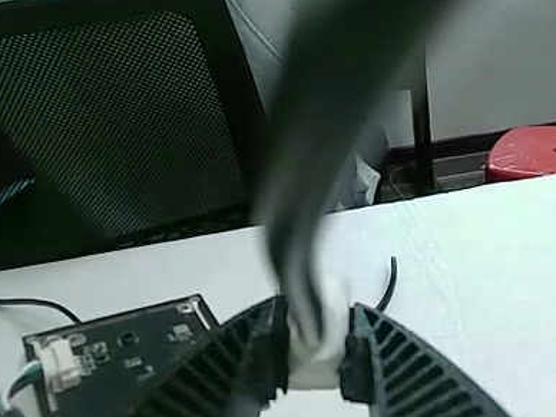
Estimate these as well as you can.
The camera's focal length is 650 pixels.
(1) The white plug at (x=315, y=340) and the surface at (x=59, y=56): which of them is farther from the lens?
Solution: the surface at (x=59, y=56)
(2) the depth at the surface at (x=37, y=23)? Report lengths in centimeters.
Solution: about 52.1 cm
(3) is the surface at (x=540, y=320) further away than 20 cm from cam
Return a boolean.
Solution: true
